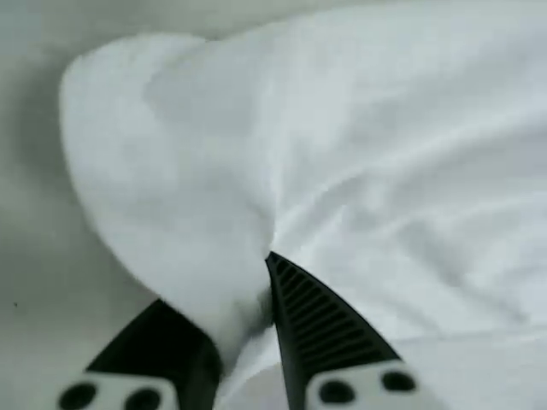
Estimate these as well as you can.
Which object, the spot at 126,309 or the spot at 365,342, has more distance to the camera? spot at 126,309
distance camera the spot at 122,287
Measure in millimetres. 148
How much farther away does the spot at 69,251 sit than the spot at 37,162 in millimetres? 21
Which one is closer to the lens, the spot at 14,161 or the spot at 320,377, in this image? spot at 320,377
